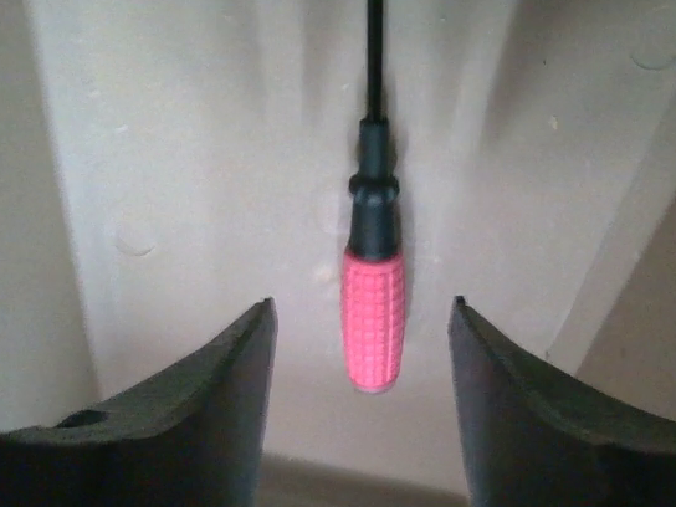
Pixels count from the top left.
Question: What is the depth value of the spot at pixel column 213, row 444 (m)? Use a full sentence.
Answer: Relative to the camera, the spot at pixel column 213, row 444 sits at a depth of 0.09 meters.

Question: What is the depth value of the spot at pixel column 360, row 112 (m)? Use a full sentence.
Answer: Relative to the camera, the spot at pixel column 360, row 112 sits at a depth of 0.16 meters.

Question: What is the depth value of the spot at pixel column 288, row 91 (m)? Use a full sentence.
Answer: Relative to the camera, the spot at pixel column 288, row 91 sits at a depth of 0.16 meters.

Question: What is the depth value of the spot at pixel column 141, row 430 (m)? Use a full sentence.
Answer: Relative to the camera, the spot at pixel column 141, row 430 sits at a depth of 0.07 meters.

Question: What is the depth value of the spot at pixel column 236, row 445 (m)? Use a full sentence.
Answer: Relative to the camera, the spot at pixel column 236, row 445 sits at a depth of 0.11 meters.

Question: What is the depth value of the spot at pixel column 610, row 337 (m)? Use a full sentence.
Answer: Relative to the camera, the spot at pixel column 610, row 337 sits at a depth of 0.18 meters.

